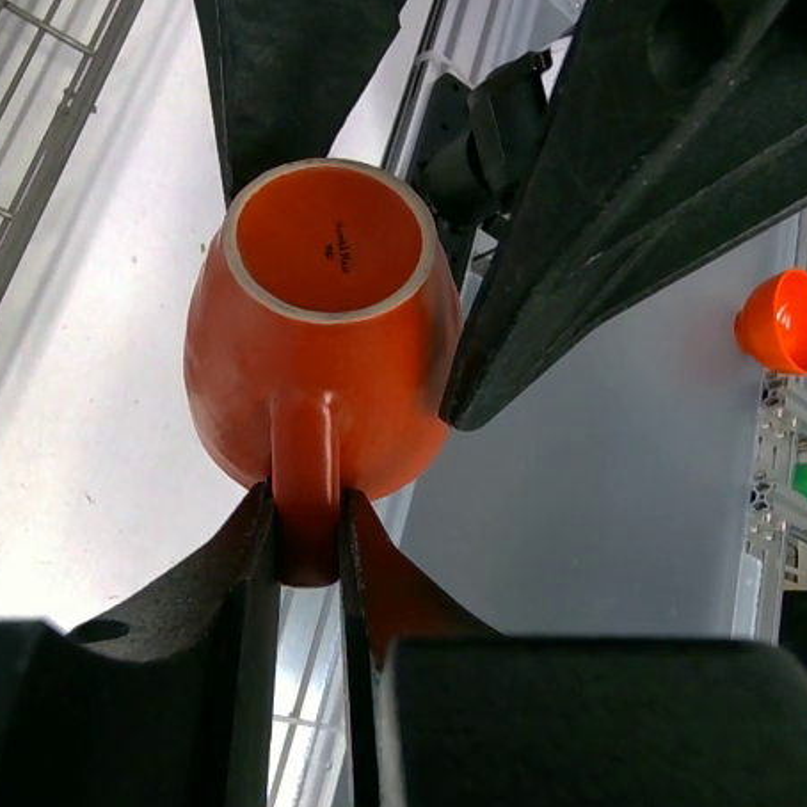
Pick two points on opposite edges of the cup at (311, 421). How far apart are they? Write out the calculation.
Real size ~ 7.9 cm
Edge pixels: (292, 583), (343, 161)
Apparent size = sqrt((343 - 292)**2 + (583 - 161)**2) = 425 px
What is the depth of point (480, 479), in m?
0.544
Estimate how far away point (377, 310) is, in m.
0.115
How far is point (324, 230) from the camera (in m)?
0.127
